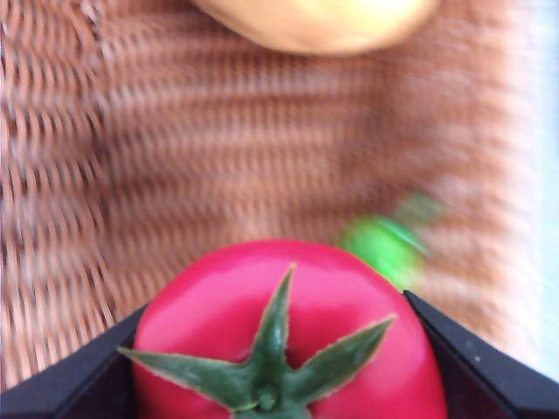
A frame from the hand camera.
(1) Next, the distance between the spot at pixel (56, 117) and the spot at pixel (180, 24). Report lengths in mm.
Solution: 67 mm
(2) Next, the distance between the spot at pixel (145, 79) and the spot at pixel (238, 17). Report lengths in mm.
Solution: 60 mm
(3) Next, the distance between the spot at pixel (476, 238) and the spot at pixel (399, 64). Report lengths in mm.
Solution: 80 mm
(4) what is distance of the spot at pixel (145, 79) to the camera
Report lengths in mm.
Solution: 179 mm
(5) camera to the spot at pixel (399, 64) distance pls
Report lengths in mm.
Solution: 171 mm
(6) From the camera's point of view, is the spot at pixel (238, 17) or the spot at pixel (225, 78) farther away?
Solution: The spot at pixel (225, 78)
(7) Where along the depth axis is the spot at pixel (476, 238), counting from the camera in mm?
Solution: 148 mm
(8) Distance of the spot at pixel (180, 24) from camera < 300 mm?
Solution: Yes
